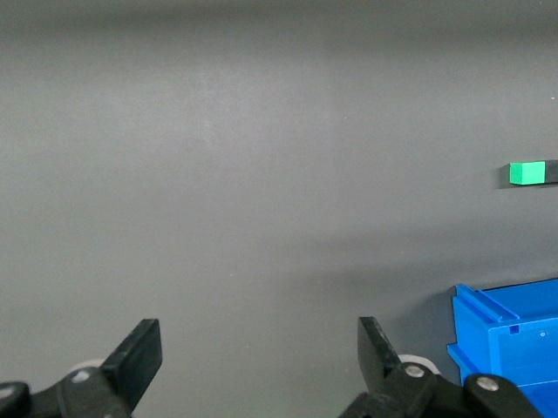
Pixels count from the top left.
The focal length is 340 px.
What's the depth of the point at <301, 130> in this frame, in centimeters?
Seen from the camera, the point at <301, 130> lies at a depth of 57.2 cm.
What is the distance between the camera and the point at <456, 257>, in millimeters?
The camera sees the point at <456, 257> at a depth of 599 mm.
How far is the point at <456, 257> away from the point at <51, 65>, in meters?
The distance from the point at <456, 257> to the point at <51, 65> is 0.771 m.
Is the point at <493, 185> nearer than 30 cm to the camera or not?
no
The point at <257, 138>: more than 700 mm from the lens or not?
no
